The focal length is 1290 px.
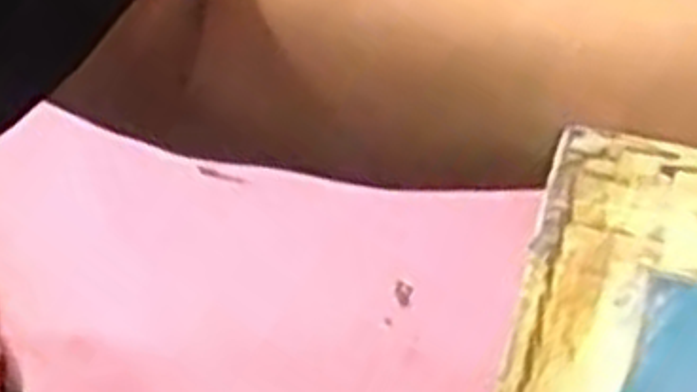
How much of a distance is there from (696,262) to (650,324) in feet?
0.06

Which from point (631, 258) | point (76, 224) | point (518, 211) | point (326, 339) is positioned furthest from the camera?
point (76, 224)

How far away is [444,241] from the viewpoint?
2.725ft

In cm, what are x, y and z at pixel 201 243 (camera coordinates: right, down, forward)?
(-11.3, 3.6, 98.7)

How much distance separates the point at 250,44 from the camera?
35.9 centimetres

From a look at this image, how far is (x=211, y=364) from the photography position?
101.9 cm

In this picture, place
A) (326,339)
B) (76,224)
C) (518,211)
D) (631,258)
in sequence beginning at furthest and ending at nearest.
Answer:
(76,224)
(326,339)
(518,211)
(631,258)

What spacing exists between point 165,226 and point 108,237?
6.9 cm

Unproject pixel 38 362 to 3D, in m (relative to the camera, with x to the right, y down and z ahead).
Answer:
(-0.277, 0.149, 1.141)

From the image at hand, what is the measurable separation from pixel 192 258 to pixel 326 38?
0.67 m

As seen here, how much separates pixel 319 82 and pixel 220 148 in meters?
0.05

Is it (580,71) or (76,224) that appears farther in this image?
(76,224)

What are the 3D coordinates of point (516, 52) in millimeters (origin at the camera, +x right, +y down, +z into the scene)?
(42, -36, 325)

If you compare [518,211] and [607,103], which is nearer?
[607,103]

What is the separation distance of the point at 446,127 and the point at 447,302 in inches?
20.43

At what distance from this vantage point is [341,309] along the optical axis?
91.8 centimetres

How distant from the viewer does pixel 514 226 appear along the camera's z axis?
0.79m

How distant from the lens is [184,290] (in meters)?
1.02

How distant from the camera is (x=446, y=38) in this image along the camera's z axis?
33.4cm

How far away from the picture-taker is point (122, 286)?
106.3 centimetres

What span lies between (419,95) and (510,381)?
80 mm

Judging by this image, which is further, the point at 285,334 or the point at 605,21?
the point at 285,334

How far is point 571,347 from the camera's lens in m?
0.30
